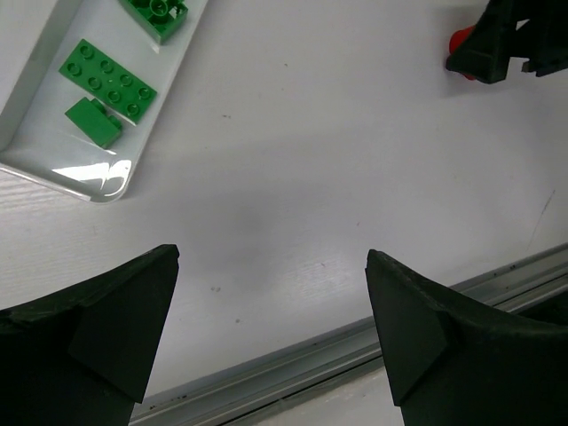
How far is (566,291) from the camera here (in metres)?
0.53

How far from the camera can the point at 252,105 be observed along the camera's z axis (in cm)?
32.4

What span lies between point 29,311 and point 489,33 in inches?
16.10

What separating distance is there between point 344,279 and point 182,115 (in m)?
0.23

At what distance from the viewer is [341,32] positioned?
34.9 cm

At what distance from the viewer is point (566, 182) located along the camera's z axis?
0.50 meters

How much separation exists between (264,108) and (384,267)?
24.5cm

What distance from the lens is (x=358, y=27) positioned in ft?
1.16

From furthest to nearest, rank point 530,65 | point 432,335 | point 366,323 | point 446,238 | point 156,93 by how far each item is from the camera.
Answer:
point 446,238 > point 366,323 > point 530,65 > point 156,93 > point 432,335

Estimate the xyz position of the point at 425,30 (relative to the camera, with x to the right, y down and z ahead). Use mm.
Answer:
(158, -207, 385)

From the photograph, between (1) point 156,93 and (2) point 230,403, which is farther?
(2) point 230,403

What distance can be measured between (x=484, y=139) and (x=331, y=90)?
0.729 feet

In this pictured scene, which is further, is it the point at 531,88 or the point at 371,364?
the point at 531,88

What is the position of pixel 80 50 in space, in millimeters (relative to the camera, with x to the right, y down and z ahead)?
(-152, -124, 256)

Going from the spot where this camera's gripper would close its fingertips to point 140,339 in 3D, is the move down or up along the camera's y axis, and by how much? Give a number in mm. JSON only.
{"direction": "down", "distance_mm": 24}

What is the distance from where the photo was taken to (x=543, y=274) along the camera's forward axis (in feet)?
1.67

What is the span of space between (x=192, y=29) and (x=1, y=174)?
0.19 meters

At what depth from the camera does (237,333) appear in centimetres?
34.3

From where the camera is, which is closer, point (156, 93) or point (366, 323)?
point (156, 93)

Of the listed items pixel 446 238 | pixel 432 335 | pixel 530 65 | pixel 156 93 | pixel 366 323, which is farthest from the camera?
pixel 446 238

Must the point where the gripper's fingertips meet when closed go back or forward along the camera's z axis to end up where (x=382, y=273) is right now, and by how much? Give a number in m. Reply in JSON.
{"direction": "back", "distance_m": 0.026}

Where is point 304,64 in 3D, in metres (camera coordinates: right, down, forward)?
(0.020, -0.148, 0.338)

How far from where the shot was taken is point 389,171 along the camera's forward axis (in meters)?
0.39

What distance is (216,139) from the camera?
1.036 feet

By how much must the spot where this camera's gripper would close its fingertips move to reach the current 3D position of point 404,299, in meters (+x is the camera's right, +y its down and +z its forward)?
(0.041, 0.008, -0.048)

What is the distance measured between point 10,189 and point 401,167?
0.37m

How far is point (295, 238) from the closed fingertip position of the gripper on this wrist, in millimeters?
206
